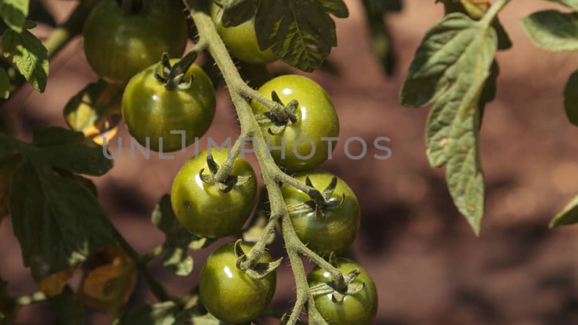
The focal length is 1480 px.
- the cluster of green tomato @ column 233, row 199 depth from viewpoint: 490 mm.
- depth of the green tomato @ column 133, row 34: 546 mm.
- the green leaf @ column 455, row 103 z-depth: 435 mm.
